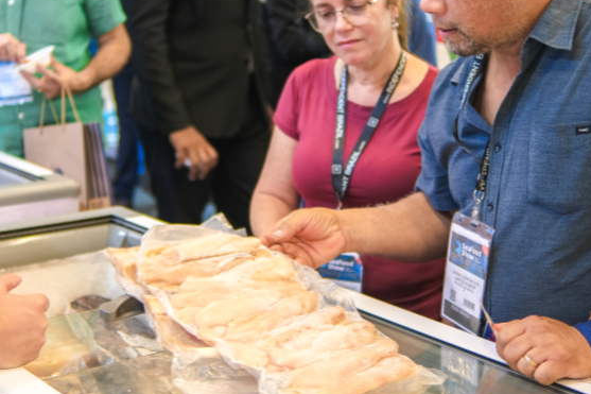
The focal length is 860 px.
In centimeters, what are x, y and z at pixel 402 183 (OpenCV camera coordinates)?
(28, -4, 233)

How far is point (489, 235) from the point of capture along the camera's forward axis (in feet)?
5.62

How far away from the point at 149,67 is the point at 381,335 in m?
2.38

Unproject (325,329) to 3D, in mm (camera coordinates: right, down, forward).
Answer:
(46, 212, 1406)

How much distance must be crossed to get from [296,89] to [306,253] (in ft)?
2.77

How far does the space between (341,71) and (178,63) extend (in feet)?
4.47

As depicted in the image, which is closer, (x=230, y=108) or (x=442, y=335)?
(x=442, y=335)

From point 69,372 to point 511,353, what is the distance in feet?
2.30

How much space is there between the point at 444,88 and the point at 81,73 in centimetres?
169

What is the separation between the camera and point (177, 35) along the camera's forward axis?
3.69m

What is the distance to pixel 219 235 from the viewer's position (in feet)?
5.63

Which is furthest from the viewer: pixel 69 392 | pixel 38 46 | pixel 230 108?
pixel 230 108

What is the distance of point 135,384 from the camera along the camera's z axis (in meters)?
1.30

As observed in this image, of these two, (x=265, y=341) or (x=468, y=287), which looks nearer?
(x=265, y=341)

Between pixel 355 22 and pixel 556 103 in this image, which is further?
pixel 355 22

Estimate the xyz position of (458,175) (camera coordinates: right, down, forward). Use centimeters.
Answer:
(35, -5, 188)

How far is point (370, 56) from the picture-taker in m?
2.42

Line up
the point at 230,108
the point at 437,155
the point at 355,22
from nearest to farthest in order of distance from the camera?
1. the point at 437,155
2. the point at 355,22
3. the point at 230,108

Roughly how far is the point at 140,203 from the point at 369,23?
4.03 metres

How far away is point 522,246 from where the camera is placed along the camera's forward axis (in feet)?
5.53

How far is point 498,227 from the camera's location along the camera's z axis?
1.71m

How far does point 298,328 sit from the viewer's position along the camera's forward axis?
1400 mm

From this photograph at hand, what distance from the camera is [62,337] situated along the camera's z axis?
5.04 feet
